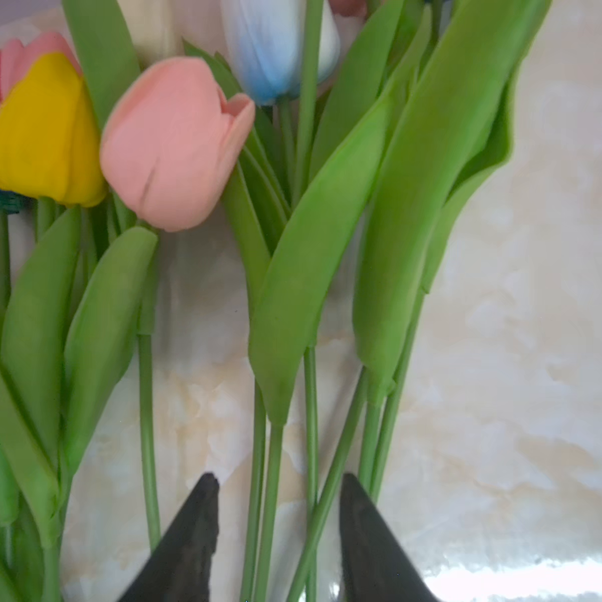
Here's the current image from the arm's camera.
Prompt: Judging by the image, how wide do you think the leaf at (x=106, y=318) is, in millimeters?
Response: Looks like 20 mm.

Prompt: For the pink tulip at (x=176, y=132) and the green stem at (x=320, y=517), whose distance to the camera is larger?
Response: Probably the green stem.

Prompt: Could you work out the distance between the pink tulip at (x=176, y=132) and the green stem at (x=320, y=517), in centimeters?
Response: Around 13.7 cm, point to point.

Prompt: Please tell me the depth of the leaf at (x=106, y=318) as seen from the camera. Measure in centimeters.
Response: About 10.8 cm from the camera.

